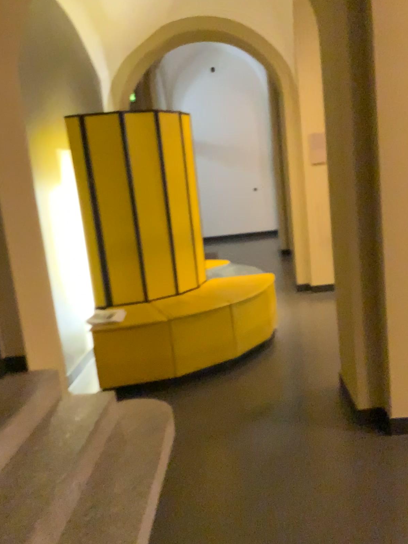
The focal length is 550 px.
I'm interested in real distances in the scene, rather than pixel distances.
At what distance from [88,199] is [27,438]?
2.02 m

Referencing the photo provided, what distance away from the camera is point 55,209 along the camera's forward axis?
422cm

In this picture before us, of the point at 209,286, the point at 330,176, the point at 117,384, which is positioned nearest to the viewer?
the point at 330,176

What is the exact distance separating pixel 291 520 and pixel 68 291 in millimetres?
2519

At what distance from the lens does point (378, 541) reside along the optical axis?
2.09 m

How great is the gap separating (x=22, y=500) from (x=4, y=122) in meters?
2.02

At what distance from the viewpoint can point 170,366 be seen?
12.5 feet

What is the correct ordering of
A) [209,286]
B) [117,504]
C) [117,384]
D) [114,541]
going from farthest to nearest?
[209,286] → [117,384] → [117,504] → [114,541]

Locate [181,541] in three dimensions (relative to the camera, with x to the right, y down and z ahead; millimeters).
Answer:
(-91, 1077, 2209)

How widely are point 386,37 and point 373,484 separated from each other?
2.01 m

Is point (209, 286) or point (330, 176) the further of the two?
point (209, 286)

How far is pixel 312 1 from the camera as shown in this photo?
2705mm

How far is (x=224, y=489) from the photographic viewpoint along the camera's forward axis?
2538 mm

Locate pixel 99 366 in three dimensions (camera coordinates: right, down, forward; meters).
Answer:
(-0.70, 0.63, 3.66)

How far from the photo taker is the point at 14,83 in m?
3.20

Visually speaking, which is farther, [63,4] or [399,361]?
[63,4]

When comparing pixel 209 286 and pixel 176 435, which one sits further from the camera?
pixel 209 286

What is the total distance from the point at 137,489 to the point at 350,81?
2100 mm

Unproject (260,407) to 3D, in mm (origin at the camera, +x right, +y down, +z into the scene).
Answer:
(347, 826, 3366)

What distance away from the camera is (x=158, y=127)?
430 centimetres

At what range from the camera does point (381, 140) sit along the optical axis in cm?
262

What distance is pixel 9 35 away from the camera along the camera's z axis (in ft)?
10.1

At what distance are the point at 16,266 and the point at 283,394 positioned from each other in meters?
1.81
